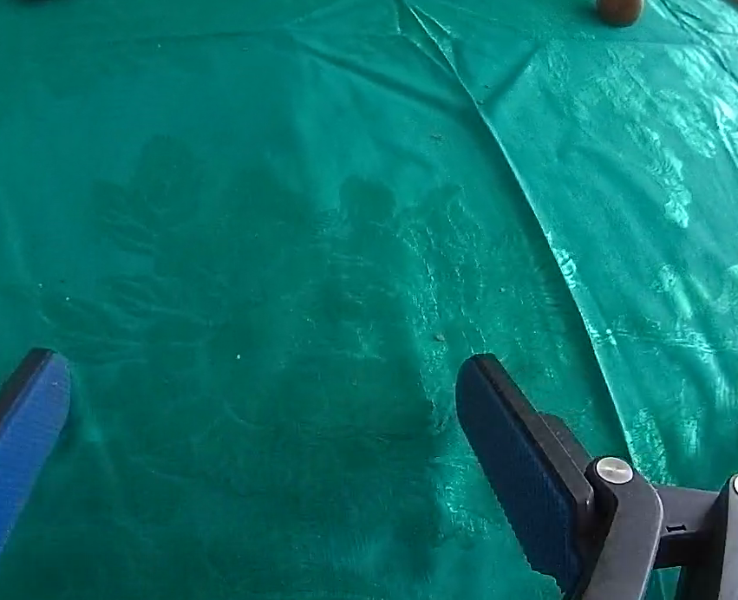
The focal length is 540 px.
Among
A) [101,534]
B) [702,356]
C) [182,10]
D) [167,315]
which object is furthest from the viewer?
[182,10]

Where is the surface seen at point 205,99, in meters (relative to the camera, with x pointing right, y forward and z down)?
(-0.053, 0.161, -0.066)

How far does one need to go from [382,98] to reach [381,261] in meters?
0.068

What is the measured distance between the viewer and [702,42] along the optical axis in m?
0.293

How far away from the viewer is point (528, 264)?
0.515 feet

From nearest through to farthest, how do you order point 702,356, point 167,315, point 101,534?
point 101,534 < point 167,315 < point 702,356

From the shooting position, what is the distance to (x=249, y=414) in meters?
0.117

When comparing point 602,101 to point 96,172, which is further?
point 602,101

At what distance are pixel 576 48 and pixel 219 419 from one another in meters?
0.235

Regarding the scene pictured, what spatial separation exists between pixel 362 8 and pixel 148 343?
171 mm

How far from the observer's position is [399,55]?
19.5 cm

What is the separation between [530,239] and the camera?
6.36 inches

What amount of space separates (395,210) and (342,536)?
0.299ft

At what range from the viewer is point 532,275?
0.509 ft

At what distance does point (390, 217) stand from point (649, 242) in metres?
0.099

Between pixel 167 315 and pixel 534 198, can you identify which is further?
pixel 534 198

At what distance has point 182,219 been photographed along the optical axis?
0.450 feet

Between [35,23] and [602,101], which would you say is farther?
[602,101]

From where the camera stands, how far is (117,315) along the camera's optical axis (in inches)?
4.73

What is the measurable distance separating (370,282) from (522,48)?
151mm

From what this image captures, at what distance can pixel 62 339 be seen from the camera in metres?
0.113

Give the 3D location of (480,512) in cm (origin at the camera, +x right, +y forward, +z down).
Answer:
(2.8, 11.8, 5.0)

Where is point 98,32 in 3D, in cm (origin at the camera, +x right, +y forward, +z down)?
(-10.2, 16.8, -10.2)
